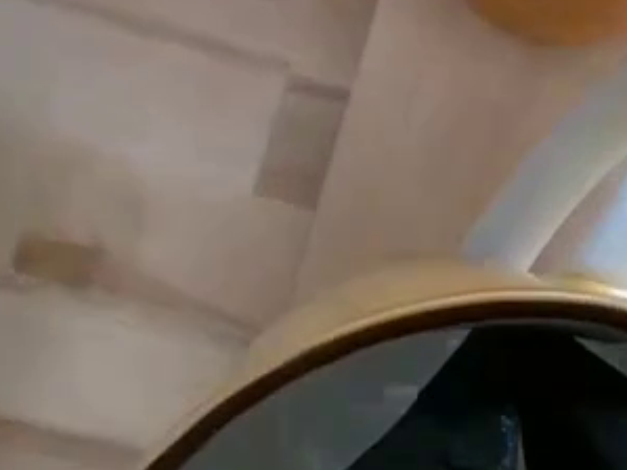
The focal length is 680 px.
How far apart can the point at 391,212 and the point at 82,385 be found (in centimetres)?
11.8

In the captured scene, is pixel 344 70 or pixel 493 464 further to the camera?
pixel 344 70

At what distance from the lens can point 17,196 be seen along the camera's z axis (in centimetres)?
23.2

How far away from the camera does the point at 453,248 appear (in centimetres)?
18.1

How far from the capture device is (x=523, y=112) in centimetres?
17.7

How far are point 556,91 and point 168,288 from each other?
0.135 m

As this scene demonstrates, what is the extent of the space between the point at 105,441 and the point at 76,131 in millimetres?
98

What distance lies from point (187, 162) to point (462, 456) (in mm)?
180

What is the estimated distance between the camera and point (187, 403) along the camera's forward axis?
0.767 feet

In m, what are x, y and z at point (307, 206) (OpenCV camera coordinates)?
(-0.001, -0.009, 0.227)

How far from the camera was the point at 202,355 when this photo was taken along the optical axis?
9.15 inches

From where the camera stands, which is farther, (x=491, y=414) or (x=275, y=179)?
(x=275, y=179)

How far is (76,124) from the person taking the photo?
0.751ft

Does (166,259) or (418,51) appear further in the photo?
(166,259)

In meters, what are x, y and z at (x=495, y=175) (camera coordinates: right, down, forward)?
(0.049, -0.016, 0.179)

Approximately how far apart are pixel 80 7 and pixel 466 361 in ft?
0.619

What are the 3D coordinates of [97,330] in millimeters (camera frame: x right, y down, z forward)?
(-65, 30, 233)

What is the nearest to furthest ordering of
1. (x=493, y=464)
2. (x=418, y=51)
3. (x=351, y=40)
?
1. (x=493, y=464)
2. (x=418, y=51)
3. (x=351, y=40)

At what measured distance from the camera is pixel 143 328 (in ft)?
0.763

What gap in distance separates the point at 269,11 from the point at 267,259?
0.259ft

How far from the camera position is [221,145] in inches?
8.94

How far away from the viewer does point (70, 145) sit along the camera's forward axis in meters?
0.229

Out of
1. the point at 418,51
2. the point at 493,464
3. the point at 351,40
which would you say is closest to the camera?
the point at 493,464
